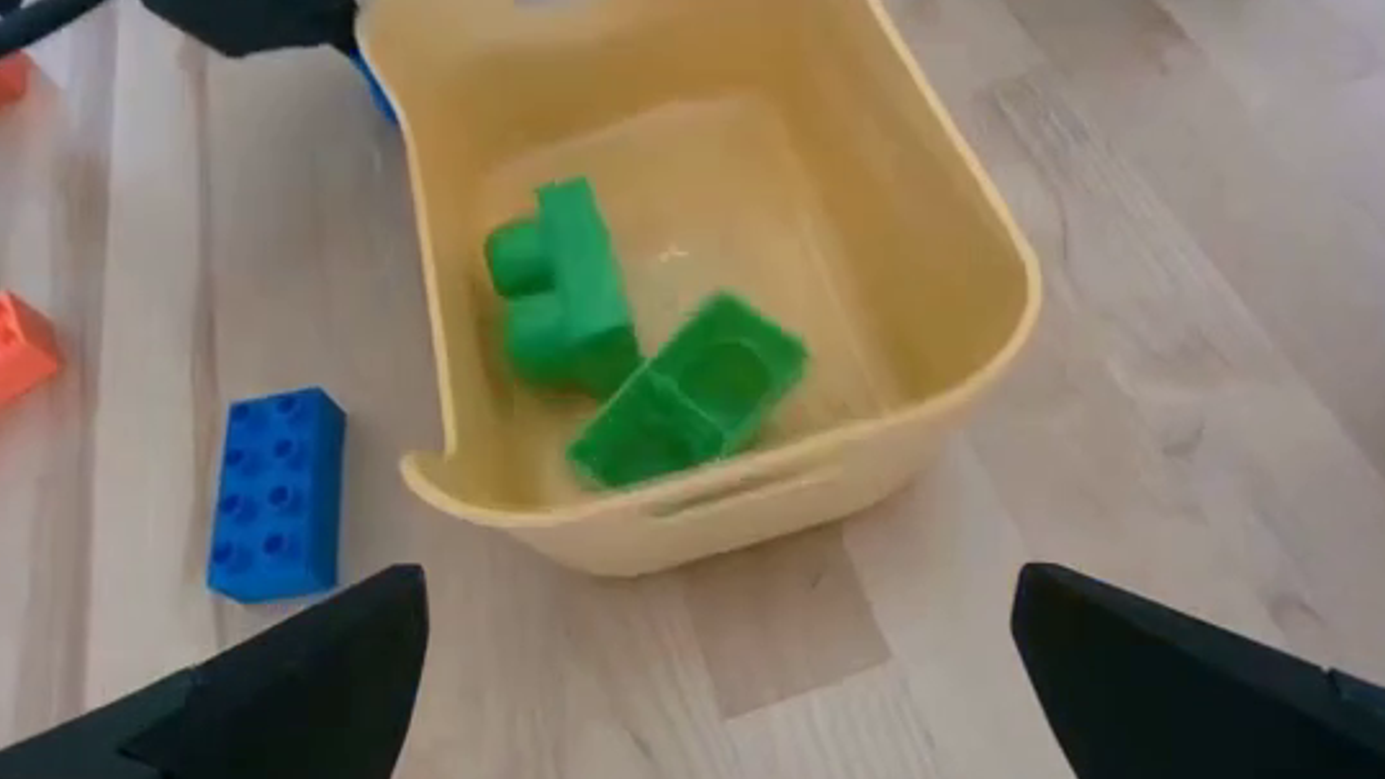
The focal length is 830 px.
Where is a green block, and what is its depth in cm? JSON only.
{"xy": [684, 412], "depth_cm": 22.0}
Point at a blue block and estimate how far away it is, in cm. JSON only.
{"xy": [273, 548], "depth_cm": 23.5}
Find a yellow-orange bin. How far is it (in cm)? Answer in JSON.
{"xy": [736, 104], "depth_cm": 30.0}
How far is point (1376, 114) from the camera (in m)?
0.260
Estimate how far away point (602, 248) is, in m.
0.246
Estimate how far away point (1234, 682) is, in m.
0.071
